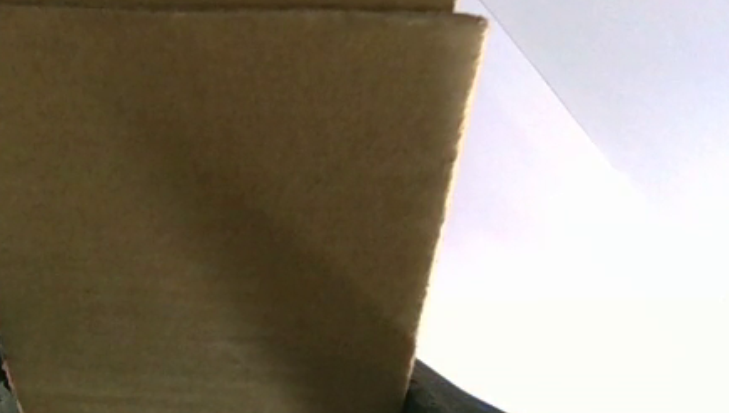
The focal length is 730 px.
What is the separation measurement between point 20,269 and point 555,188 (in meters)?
0.856

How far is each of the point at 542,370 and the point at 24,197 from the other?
0.878 m

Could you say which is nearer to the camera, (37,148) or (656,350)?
(37,148)

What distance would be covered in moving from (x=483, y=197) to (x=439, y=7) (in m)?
0.827

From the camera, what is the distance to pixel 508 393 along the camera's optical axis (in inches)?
35.19

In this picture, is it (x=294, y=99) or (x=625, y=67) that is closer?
(x=294, y=99)

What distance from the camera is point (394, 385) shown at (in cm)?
10.7

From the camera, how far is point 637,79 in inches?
32.46

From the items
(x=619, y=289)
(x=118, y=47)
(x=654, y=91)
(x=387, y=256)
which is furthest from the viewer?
(x=619, y=289)

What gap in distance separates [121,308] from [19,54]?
36 mm

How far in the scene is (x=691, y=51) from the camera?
750 millimetres

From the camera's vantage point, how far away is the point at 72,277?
8.8cm

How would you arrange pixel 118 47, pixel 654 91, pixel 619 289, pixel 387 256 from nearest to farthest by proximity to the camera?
pixel 118 47 → pixel 387 256 → pixel 654 91 → pixel 619 289

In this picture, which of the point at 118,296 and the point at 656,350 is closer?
the point at 118,296

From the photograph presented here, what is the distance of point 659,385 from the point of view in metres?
0.935

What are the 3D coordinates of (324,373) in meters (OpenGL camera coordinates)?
(-0.006, -0.024, -0.103)

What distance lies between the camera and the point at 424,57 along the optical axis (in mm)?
78

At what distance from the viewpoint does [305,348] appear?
10.0cm

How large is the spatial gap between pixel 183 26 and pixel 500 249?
33.18 inches

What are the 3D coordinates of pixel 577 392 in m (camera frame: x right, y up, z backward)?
(0.246, -0.221, -0.910)

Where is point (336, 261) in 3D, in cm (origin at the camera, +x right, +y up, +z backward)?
(-0.4, -0.7, -9.2)

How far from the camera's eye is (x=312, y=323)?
0.098m
